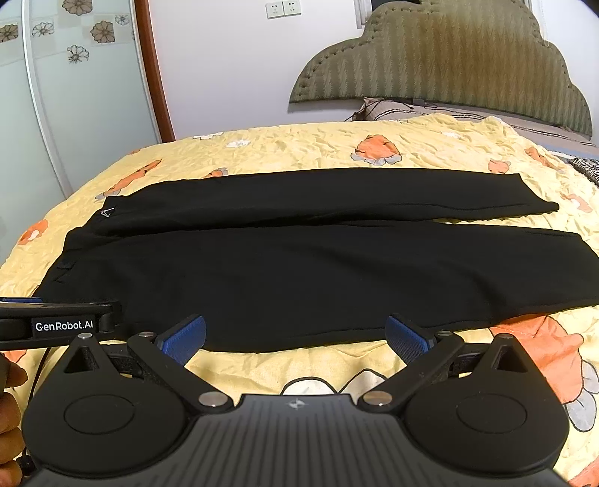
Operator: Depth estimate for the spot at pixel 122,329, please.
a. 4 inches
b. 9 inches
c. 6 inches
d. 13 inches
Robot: b
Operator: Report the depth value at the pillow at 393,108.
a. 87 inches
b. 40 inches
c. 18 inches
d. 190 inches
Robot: b
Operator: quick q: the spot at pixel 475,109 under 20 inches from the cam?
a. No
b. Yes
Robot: a
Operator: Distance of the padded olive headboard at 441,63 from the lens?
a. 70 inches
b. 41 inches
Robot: b
